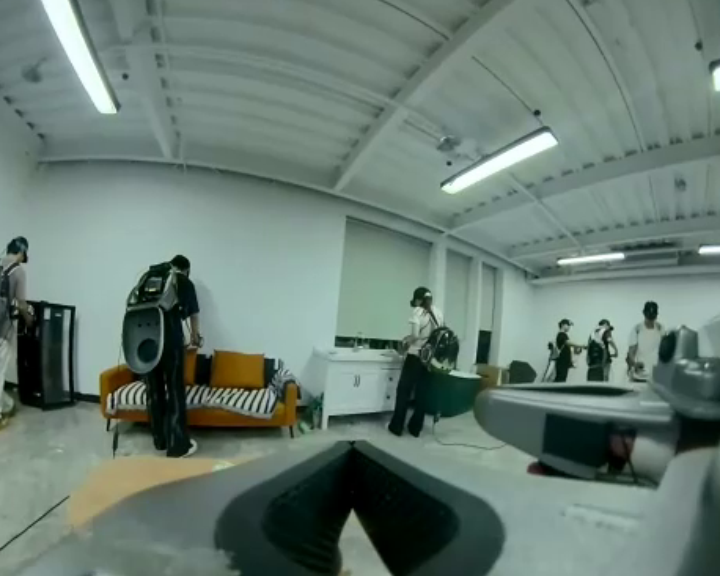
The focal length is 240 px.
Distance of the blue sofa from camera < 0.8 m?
This photo doesn't show any blue sofa.
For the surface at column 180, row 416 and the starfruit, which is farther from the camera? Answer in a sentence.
I don't see the starfruit anywhere in the frame.
If I'm looking through this camera, how far away is the orange sofa? Answer in a sentence.
The depth is 2.0 m.
